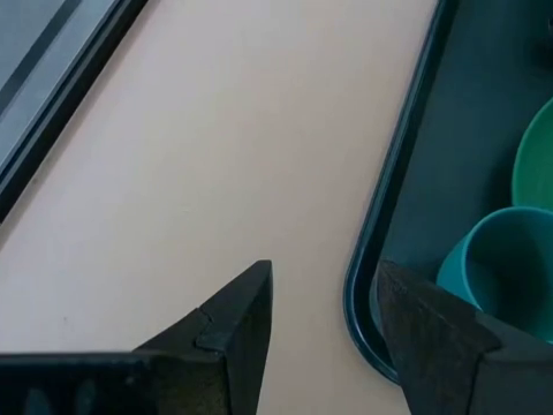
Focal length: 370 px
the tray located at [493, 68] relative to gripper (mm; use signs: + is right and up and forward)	[209, 64, 337]
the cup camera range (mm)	282
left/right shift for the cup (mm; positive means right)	165
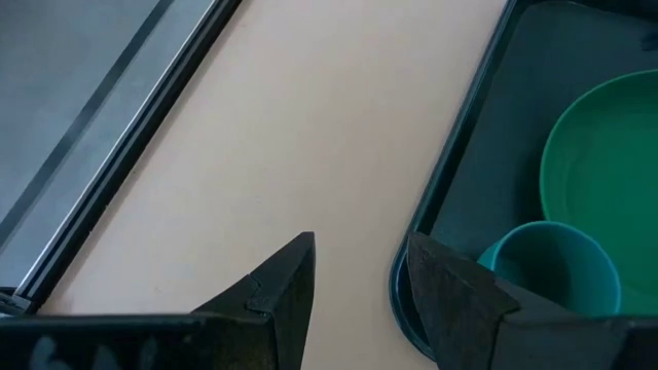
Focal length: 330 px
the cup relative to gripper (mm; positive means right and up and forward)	[170, -94, 145]
